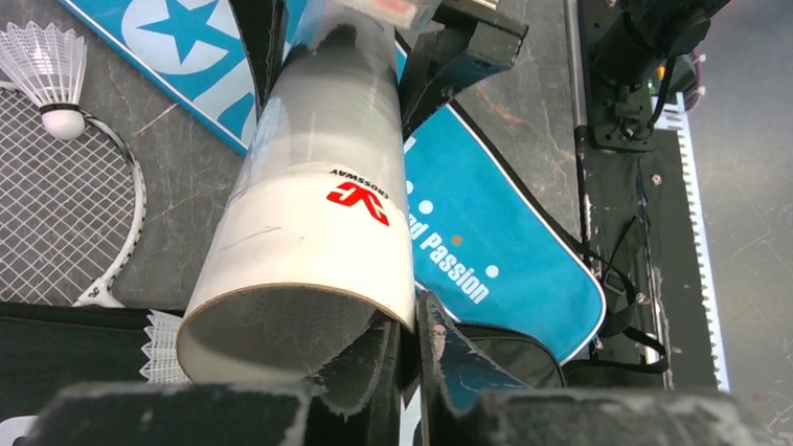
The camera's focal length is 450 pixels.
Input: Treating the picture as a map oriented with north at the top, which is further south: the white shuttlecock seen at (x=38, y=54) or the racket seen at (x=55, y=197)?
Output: the racket
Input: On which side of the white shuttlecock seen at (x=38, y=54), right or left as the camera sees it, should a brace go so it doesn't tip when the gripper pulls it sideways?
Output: right
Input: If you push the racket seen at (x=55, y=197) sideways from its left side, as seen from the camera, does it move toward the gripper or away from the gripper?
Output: toward the gripper
